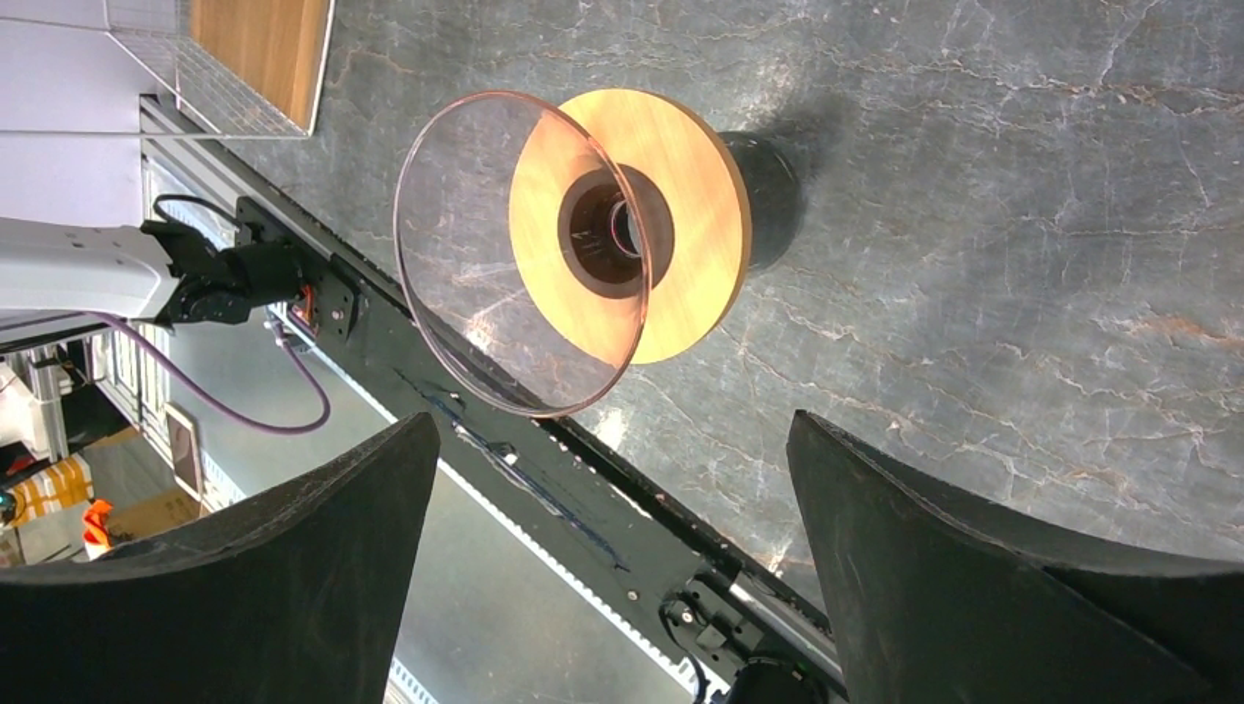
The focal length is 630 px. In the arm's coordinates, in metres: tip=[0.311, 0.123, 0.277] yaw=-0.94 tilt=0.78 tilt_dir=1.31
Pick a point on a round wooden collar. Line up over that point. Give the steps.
Round wooden collar: pixel (671, 157)
Going straight down, the gripper lands at: (856, 266)
Offset right in the picture: about -0.048 m
Offset up in the picture: about 0.061 m
Picture right, in the arm's axes = (cos(yaw), sin(yaw)) = (cos(-0.94), sin(-0.94)) = (0.590, -0.808)
Picture up, in the arm's axes = (-sin(yaw), cos(yaw)) = (0.808, 0.590)
Move = offset right * picture right + offset up * picture up = -0.048 * (0.590, -0.808) + 0.061 * (0.808, 0.590) = (0.021, 0.075) m
Target = tip + move = (0.311, 0.123) + (0.021, 0.075) = (0.332, 0.198) m
Length of the move = sqrt(0.021^2 + 0.075^2) = 0.078 m
Lined up before moving (within 0.02 m)? 0.078 >= 0.02, so no
